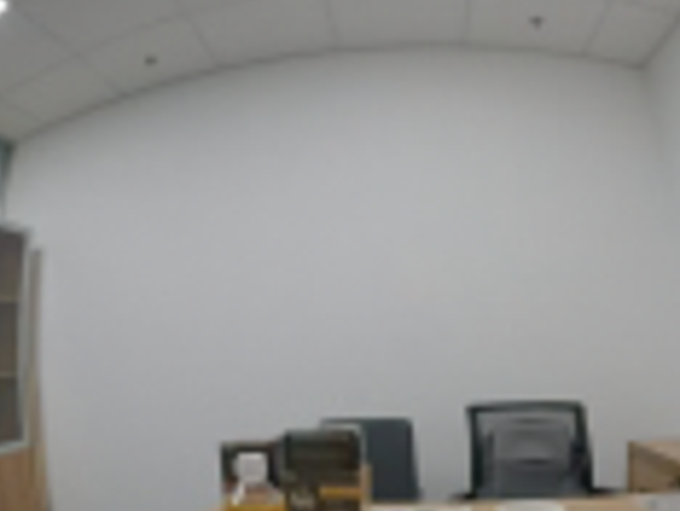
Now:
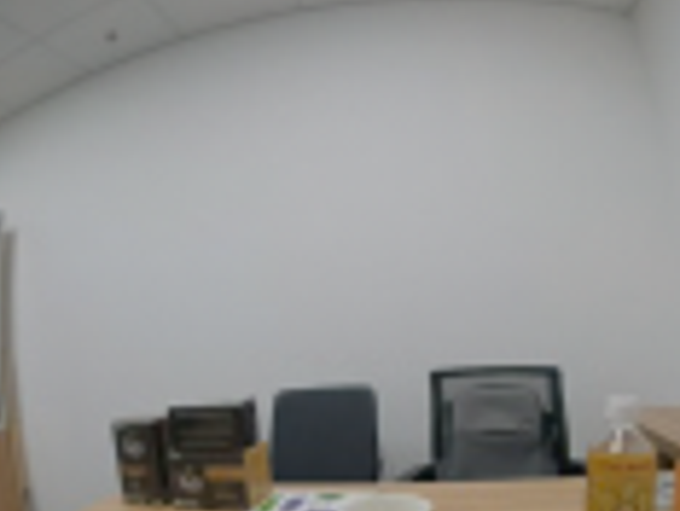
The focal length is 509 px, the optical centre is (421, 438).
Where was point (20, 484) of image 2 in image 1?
[41, 504]
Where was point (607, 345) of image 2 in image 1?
[619, 382]
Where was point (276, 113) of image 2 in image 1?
[315, 153]
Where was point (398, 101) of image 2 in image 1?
[432, 149]
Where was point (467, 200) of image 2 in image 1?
[496, 246]
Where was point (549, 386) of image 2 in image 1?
[575, 420]
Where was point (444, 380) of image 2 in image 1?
[480, 414]
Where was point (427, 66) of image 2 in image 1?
[458, 116]
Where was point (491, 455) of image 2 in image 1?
[526, 481]
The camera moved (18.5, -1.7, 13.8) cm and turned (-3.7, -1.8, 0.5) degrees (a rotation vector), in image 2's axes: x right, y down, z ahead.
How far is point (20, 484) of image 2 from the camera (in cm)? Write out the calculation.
Same point in image 1: (41, 504)
Lens distortion: too large to triangulate
Estimated depth ≈ 199.2 cm
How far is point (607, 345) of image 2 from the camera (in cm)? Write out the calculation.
Same point in image 1: (619, 382)
Lens distortion: too large to triangulate
Estimated depth ≈ 184.5 cm
